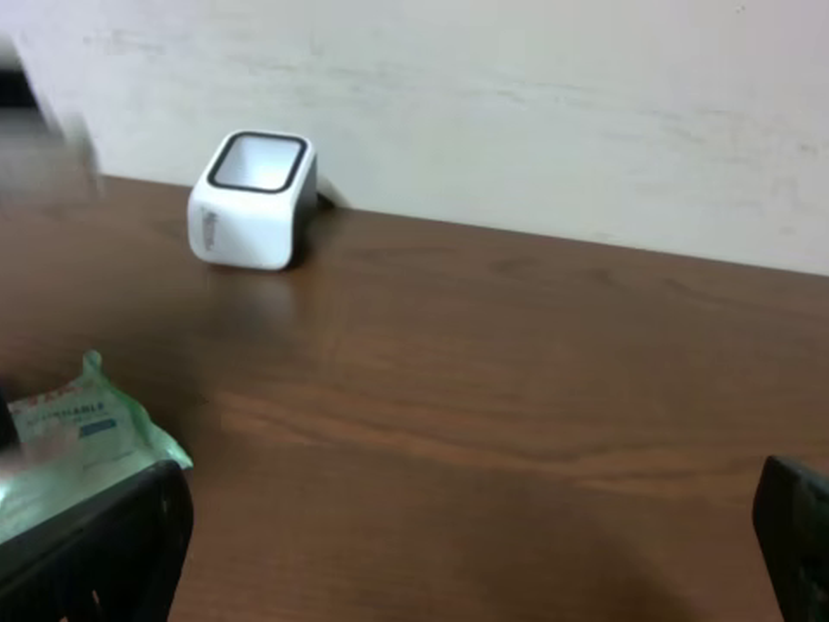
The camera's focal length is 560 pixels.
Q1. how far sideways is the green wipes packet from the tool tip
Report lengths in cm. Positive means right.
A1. -18

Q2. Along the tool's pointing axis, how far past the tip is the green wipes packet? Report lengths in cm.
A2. 14

